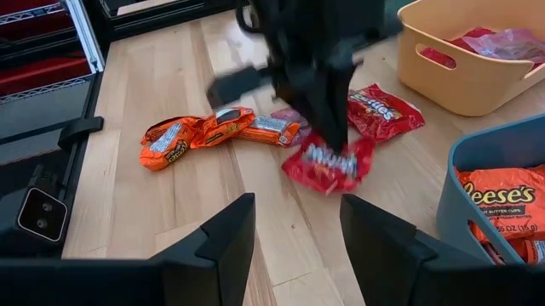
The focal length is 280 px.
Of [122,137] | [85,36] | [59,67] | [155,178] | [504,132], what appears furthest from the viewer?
[59,67]

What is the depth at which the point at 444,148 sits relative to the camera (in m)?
0.28

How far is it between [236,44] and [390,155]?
33.2 cm

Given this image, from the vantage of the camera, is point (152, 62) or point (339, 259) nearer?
point (339, 259)

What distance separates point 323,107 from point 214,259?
0.20 m

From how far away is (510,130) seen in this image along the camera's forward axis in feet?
0.64

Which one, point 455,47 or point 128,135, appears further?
point 128,135

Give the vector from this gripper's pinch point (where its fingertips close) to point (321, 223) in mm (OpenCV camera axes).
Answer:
(32, 42, 137)

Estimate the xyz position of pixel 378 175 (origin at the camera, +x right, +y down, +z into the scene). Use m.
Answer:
(0.102, 0.020, 0.270)

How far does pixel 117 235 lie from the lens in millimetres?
268

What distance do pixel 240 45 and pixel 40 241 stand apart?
15.11 inches

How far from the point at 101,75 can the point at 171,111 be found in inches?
7.91

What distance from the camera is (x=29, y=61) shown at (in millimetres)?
547

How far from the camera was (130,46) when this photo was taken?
1.756 feet

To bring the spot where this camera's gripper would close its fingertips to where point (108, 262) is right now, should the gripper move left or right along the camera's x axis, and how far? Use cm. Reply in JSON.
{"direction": "left", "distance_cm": 3.2}

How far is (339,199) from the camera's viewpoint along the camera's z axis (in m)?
0.26

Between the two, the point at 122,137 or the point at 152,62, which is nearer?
the point at 122,137

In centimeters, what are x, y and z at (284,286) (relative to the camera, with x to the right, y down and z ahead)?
(0.9, 10.4, 21.7)

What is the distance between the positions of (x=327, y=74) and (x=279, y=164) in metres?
0.11

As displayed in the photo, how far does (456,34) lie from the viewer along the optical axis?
1.266ft

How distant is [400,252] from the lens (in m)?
0.07

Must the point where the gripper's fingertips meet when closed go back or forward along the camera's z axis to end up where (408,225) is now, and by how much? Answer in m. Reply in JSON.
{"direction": "back", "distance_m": 0.032}

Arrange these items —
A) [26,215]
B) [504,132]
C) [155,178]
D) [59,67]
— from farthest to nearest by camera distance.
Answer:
[59,67] → [155,178] → [26,215] → [504,132]

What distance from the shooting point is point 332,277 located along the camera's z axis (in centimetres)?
21.6

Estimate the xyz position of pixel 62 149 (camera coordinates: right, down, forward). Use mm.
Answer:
(-284, -8, 370)

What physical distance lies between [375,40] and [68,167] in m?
0.37

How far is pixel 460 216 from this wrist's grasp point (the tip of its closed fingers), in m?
0.13
